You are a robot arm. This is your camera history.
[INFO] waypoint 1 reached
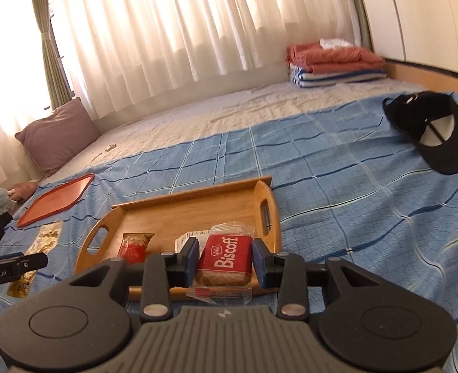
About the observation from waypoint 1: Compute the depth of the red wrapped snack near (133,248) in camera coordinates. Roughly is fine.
0.35 m.
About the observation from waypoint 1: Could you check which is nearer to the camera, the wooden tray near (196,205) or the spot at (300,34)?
The wooden tray near (196,205).
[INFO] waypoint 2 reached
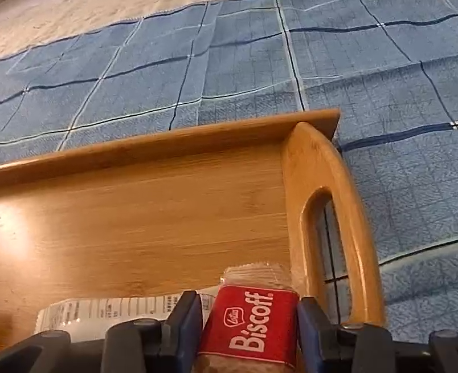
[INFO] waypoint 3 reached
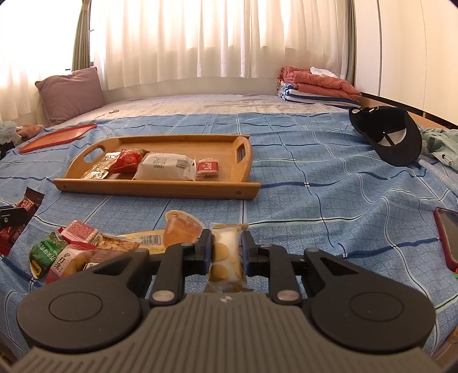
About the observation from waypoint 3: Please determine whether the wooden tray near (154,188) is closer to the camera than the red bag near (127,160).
Yes.
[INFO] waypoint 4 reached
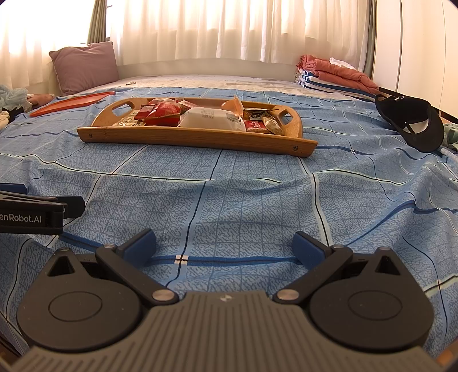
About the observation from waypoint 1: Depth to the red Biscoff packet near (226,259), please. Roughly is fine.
0.12 m.
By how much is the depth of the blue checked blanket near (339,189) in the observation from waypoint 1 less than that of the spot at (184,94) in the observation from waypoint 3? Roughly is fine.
1.22 m.
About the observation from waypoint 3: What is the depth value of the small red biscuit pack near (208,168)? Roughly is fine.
0.36 m.
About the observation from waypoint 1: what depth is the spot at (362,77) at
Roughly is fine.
1.06 m.
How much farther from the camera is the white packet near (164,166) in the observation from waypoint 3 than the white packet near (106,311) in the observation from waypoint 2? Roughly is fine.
0.15 m.
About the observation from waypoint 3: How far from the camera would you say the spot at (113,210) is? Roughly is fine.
0.28 m.
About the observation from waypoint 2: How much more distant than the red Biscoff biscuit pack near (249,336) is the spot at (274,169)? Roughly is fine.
0.14 m.
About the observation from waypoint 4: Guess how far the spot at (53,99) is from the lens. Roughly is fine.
0.87 m.
